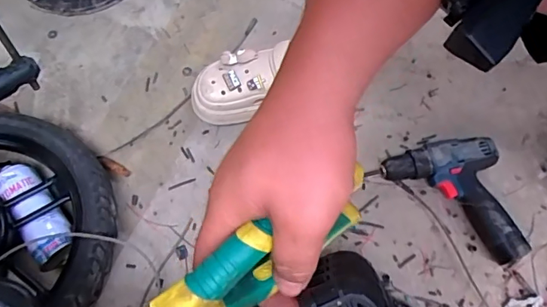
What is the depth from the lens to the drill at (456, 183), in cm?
70.6
